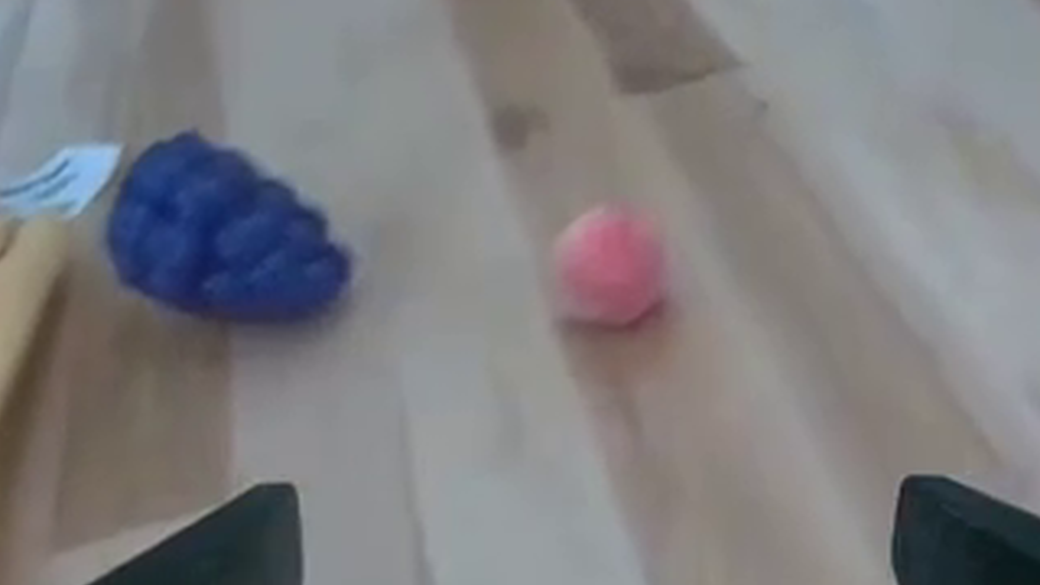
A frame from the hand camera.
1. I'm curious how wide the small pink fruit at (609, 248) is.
Approx. 1.0 in.
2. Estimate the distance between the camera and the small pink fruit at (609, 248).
Approx. 10.0 in.
